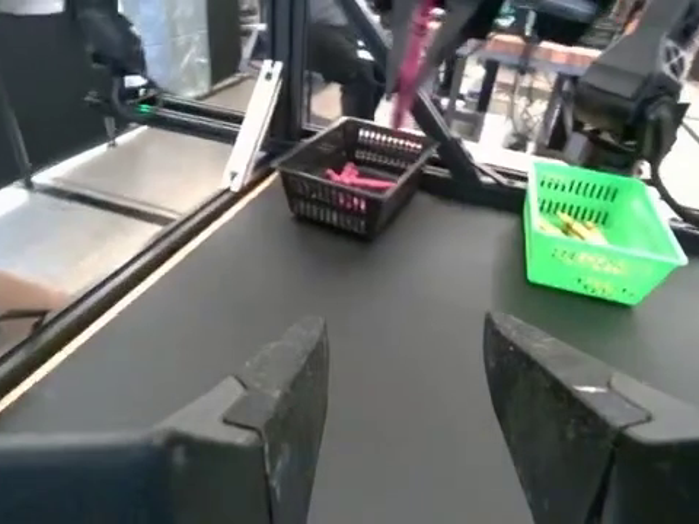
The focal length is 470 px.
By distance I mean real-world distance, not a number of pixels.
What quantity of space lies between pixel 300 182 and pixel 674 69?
35.9 centimetres

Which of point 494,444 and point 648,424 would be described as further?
point 494,444

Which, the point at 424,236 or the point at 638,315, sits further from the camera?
the point at 424,236

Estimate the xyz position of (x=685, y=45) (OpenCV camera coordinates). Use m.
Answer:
(0.312, -0.201, 0.426)

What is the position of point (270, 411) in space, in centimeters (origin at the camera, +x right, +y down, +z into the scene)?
(-1.1, 2.0, 6.5)

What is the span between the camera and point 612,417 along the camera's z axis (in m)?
0.06

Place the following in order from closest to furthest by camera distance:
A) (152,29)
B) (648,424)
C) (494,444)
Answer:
(648,424) < (494,444) < (152,29)

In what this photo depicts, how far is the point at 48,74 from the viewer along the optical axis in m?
1.99

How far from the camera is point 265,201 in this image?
0.48 meters

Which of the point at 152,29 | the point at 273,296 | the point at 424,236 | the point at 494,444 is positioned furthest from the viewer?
the point at 152,29

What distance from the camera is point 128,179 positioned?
2.12 meters

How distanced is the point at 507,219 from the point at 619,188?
11.0 cm

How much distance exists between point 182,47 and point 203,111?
2.47 m

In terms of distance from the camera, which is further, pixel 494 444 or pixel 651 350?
pixel 651 350

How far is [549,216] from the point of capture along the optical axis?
48.5 centimetres

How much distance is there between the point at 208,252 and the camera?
39.5cm

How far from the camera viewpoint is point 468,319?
0.35 metres

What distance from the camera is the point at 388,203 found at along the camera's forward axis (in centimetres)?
40.9

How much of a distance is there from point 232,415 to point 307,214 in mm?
380

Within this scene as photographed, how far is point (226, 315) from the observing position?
1.094 feet

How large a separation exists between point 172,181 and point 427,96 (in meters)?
1.88

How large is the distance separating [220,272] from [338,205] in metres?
0.12

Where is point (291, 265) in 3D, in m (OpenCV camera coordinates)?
(-0.047, 0.003, 0.390)
